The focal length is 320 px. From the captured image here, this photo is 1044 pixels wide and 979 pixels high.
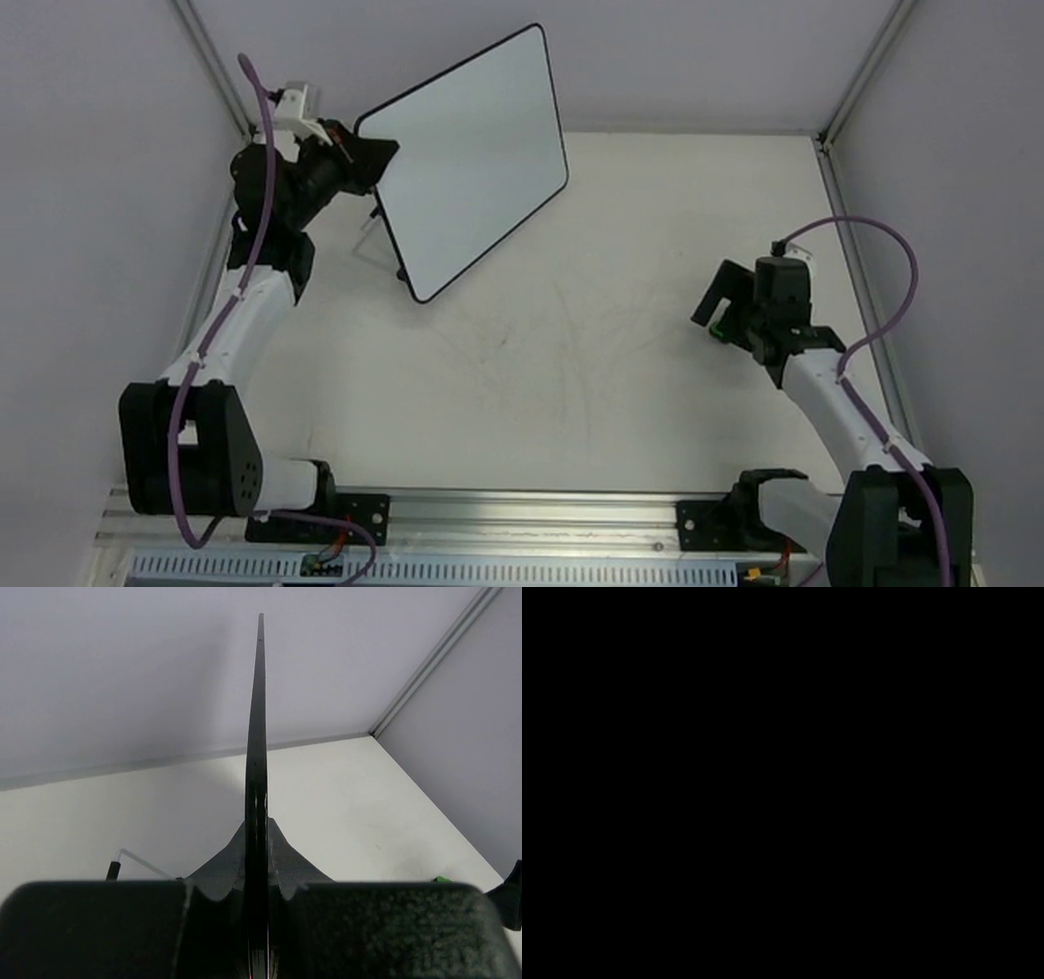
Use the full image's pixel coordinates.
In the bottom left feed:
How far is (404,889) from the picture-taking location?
3.4cm

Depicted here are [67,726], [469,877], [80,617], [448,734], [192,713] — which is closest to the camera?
[80,617]

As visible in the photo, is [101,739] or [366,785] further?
[366,785]

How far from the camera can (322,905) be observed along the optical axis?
0.032m

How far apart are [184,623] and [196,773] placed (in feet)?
0.887

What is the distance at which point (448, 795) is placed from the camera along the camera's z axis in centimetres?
86.0

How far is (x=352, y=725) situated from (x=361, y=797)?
23.7 cm

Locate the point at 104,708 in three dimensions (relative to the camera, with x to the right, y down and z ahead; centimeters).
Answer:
(-22.4, -11.3, 44.9)

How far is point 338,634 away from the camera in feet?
1.892

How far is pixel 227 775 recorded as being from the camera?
24.99 inches

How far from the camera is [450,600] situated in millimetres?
665

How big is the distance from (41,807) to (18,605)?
26.2 centimetres

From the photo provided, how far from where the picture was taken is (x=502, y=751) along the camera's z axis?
75.2cm

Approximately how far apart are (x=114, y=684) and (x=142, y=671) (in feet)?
0.134

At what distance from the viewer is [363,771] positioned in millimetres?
832

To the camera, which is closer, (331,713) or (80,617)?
(80,617)

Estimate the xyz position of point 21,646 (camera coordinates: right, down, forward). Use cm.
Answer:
(-26.0, -15.2, 34.0)
